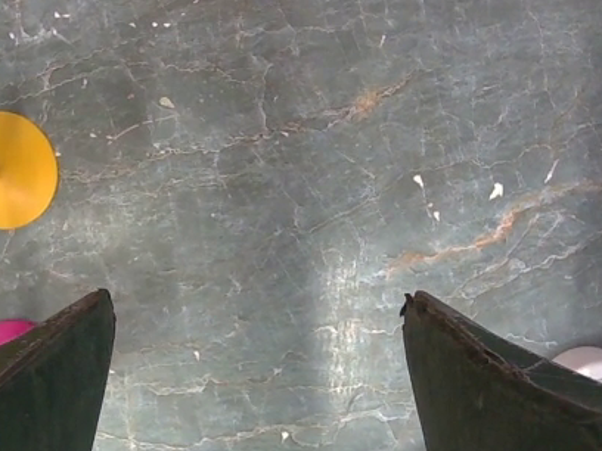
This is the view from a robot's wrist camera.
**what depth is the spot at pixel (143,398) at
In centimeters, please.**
37.4 centimeters

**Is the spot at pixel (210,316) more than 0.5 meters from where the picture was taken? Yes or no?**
no

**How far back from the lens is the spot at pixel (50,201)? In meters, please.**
0.359 meters

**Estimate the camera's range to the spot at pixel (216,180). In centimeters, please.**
35.7 centimeters

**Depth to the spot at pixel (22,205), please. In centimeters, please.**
35.7 centimeters

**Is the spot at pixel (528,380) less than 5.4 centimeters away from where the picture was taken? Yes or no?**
no

